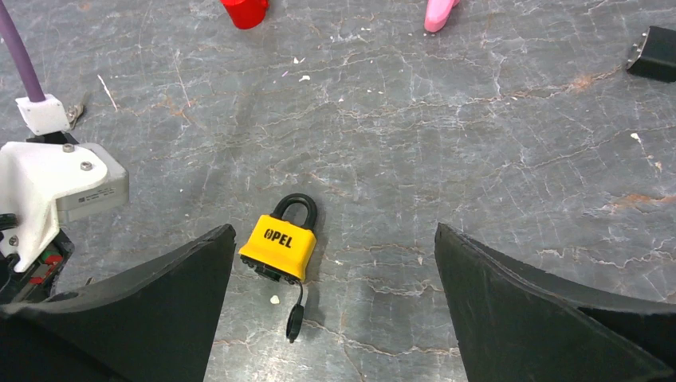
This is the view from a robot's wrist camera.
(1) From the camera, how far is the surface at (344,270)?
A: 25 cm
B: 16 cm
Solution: A
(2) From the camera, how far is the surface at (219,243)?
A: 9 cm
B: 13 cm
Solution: B
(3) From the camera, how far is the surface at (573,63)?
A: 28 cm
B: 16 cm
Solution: A
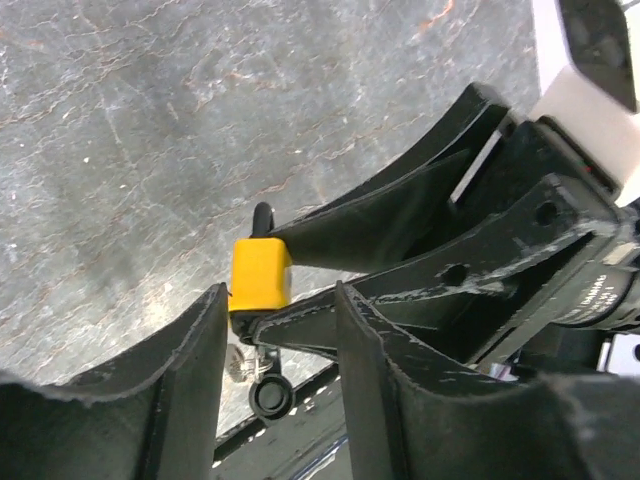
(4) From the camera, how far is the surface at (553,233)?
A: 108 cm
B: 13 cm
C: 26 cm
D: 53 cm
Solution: B
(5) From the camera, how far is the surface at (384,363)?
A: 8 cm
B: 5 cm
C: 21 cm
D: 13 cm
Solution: A
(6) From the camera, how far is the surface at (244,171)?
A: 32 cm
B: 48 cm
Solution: A
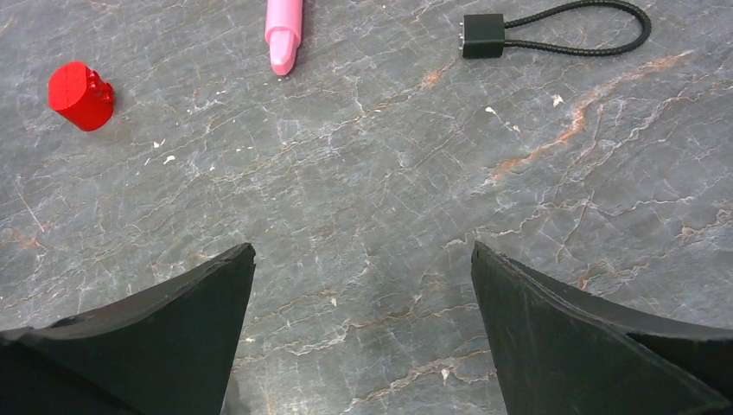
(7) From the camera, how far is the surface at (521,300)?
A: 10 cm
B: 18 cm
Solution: A
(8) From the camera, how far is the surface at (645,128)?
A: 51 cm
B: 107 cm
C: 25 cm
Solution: C
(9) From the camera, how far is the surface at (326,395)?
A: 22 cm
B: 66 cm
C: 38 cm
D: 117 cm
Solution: A
